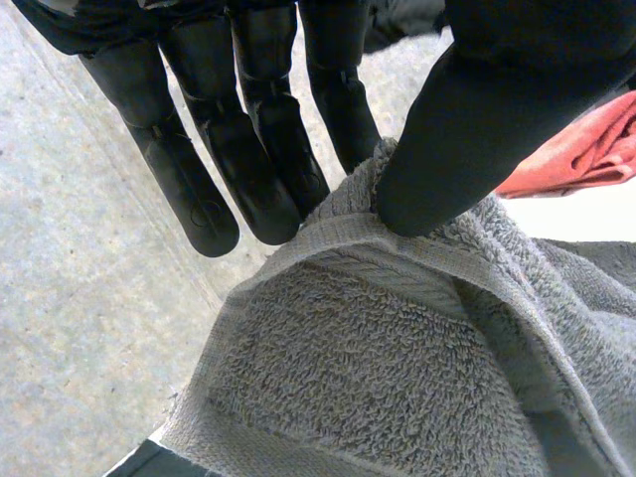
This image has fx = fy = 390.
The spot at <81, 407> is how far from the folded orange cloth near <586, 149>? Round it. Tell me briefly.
~86 cm
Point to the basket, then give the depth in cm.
I'd need a view that shows the basket, and this one doesn't.
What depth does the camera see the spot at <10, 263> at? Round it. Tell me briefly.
Close to 57 cm.
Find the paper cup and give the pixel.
I can't find the paper cup in this picture.
